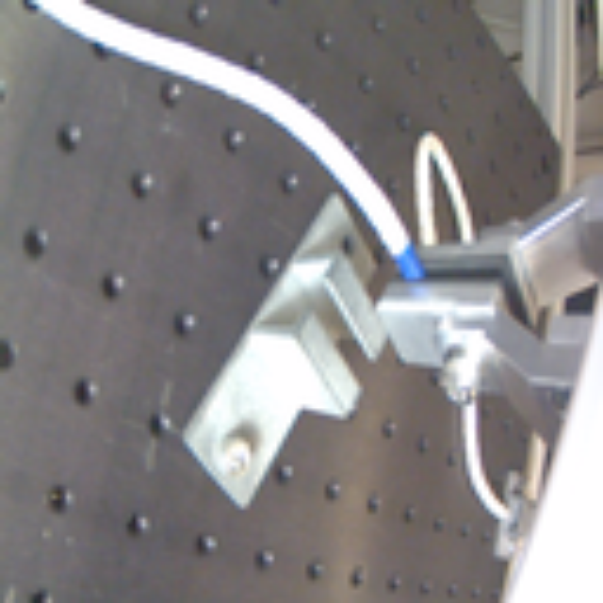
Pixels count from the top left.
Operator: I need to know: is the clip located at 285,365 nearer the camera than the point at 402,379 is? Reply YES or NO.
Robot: YES.
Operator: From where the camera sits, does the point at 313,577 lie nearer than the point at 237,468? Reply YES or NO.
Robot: NO.
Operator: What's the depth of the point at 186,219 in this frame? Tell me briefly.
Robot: Close to 15.2 centimeters.
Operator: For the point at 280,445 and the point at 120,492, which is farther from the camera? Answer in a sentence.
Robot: That would be the point at 280,445.
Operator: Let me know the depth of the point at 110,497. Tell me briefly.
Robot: About 13.5 centimeters.
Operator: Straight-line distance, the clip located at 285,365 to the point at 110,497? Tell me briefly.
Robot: About 6.3 centimeters.
